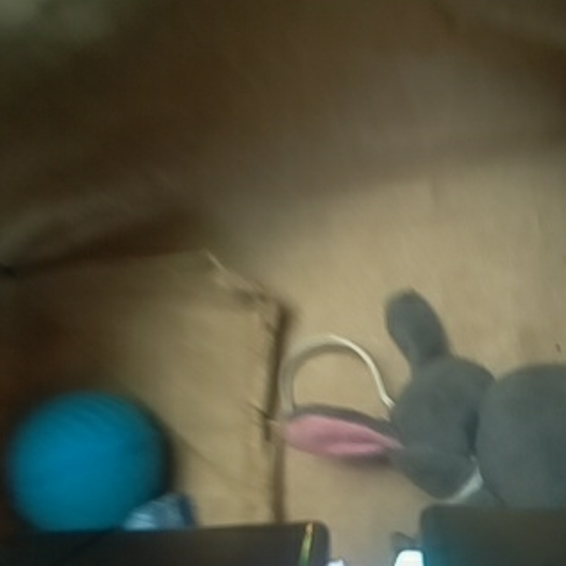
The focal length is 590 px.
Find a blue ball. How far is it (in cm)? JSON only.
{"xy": [88, 452], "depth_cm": 14.9}
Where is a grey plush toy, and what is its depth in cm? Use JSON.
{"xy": [438, 427], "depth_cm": 15.0}
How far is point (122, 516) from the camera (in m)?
0.154
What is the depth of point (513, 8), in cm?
12.1
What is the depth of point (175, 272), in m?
0.176
